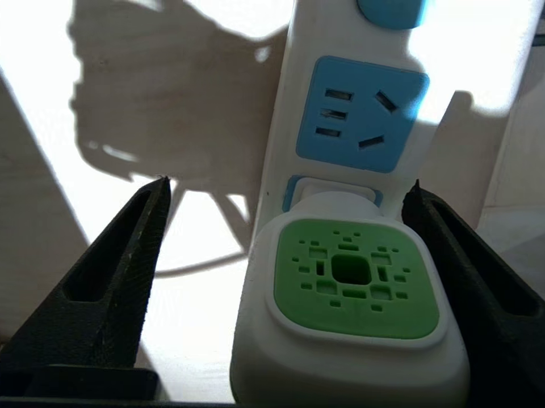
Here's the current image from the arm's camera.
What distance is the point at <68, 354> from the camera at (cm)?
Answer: Close to 6.3 centimetres.
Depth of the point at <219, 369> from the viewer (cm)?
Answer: About 26.6 centimetres from the camera.
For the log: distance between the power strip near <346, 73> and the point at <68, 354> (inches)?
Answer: Straight line: 3.8 inches.
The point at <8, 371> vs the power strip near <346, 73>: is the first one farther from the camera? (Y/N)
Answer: N
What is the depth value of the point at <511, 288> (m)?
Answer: That's 0.083 metres.
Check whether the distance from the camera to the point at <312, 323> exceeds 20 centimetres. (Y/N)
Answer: N
